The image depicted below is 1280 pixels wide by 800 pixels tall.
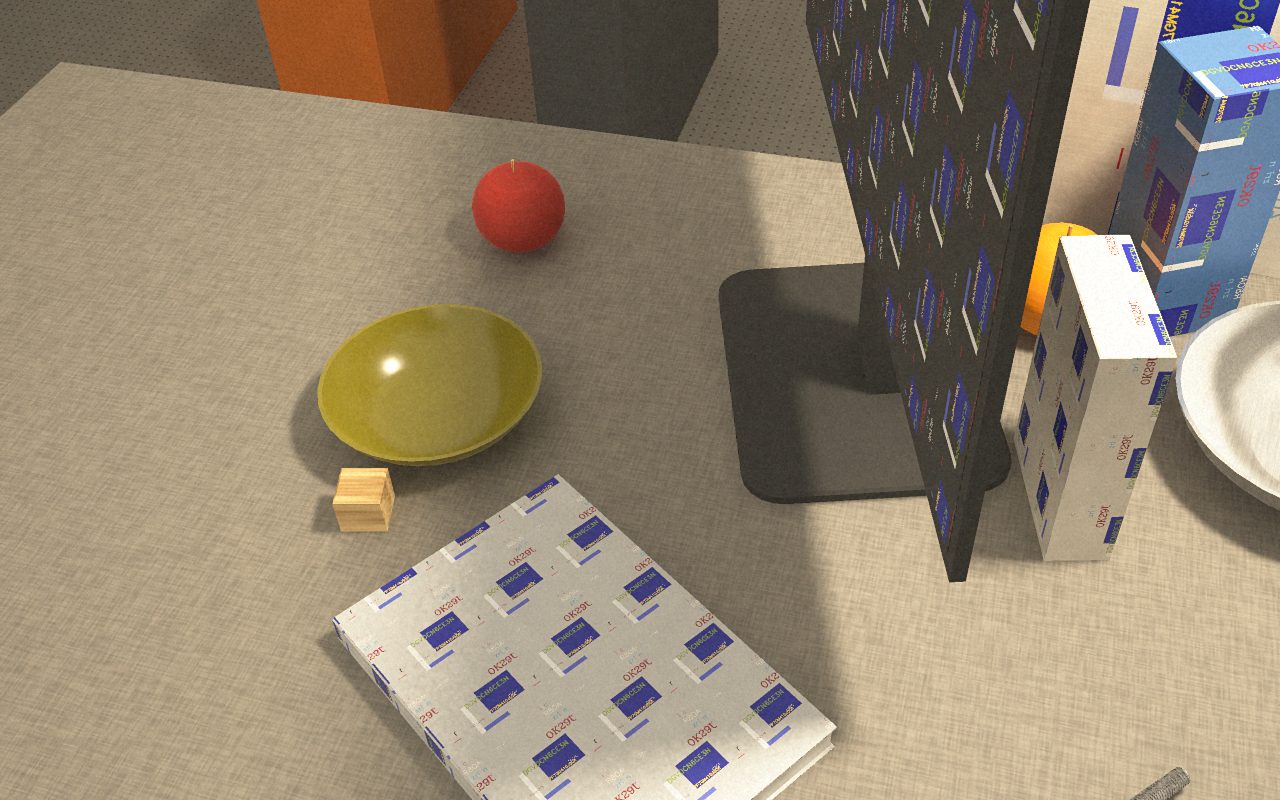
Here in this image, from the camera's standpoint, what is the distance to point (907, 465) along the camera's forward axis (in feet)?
2.729

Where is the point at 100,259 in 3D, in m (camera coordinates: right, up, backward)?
(-0.418, 0.109, -1.031)

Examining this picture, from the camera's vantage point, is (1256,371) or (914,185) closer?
(914,185)

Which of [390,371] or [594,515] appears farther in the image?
[390,371]

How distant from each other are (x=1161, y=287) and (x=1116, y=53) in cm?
15.9

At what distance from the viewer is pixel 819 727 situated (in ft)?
2.274

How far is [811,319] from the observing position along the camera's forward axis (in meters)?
0.931

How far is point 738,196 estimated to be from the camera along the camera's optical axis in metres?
1.052

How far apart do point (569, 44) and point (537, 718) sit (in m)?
1.403

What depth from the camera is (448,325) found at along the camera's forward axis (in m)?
0.922

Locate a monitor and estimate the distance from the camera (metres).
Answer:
[936,254], 0.617 metres

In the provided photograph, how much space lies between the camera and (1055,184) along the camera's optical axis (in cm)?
97.2

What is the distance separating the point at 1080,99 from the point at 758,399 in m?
0.309

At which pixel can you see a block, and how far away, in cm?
[364,500], 80.6 cm

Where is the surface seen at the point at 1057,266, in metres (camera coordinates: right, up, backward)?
(0.234, 0.075, -0.745)

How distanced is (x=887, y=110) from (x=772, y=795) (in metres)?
0.365

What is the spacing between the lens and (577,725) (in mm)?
700

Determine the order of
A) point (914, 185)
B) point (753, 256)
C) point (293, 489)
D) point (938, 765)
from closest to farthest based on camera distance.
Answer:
1. point (914, 185)
2. point (938, 765)
3. point (293, 489)
4. point (753, 256)

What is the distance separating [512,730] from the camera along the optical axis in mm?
700
